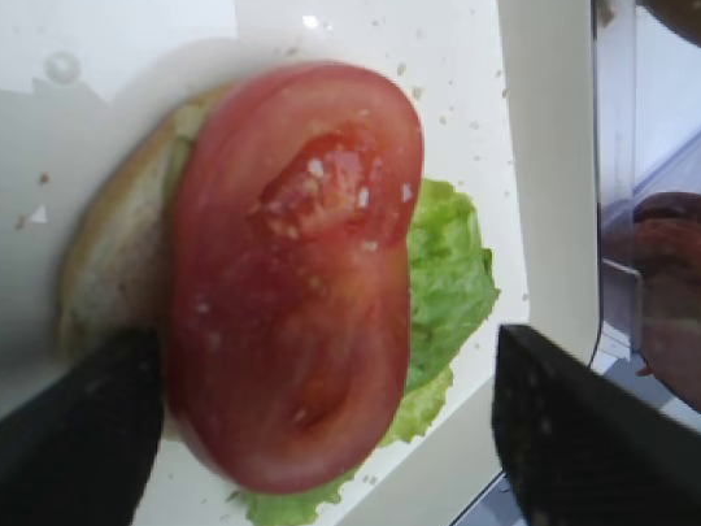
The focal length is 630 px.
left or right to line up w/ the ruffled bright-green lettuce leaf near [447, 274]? right
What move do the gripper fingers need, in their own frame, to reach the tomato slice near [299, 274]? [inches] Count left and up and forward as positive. 0.2, 0.5, 0.6
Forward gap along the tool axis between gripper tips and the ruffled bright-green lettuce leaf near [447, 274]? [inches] 1.9
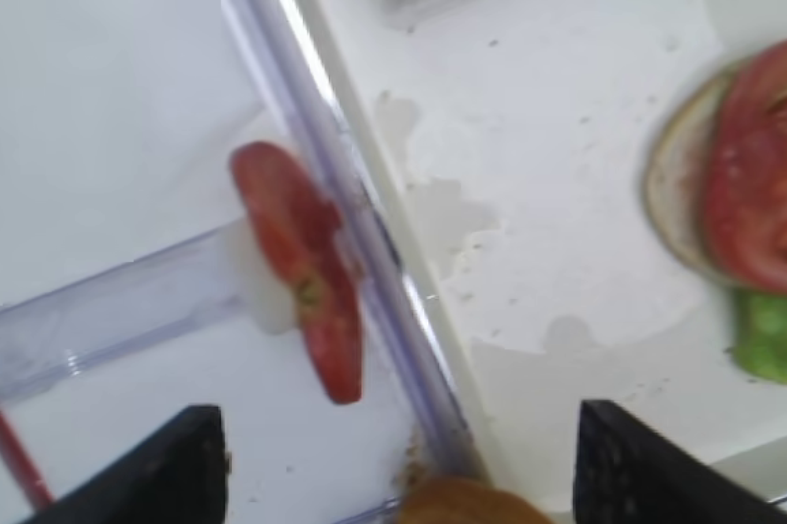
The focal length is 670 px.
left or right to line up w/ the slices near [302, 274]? left
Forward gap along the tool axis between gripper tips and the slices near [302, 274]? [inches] 3.8
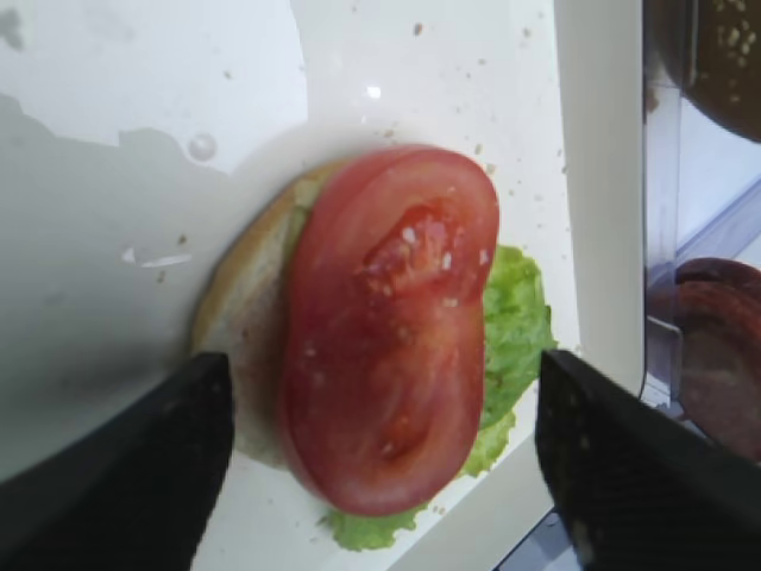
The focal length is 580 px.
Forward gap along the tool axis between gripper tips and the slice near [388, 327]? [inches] 0.8
